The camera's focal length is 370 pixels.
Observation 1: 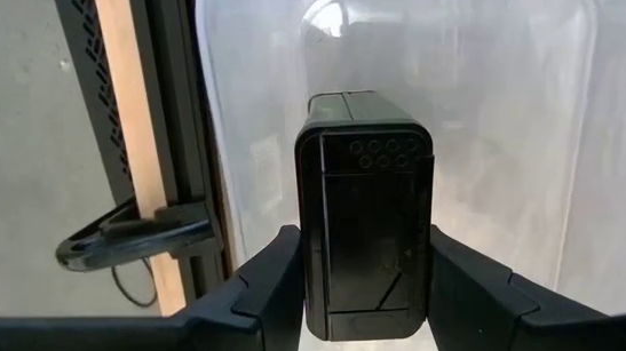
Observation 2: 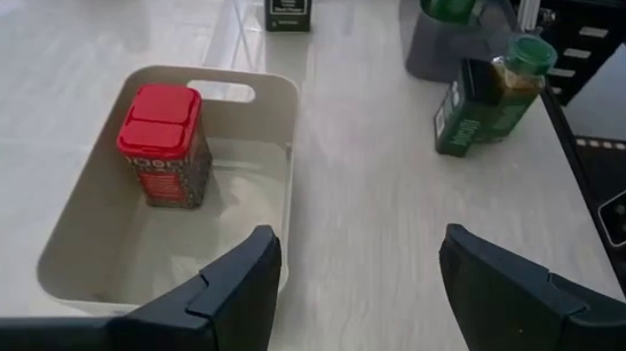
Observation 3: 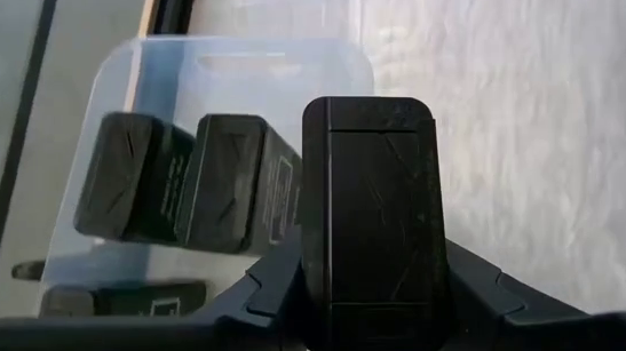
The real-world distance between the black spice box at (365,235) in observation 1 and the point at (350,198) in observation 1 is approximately 1.0 centimeters.
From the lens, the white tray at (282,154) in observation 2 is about 37.3 centimeters away.
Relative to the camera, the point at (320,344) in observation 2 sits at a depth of 27.2 centimeters.
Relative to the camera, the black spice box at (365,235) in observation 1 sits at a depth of 8.7 centimeters.
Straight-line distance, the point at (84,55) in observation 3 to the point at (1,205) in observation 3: 67.7 centimeters.
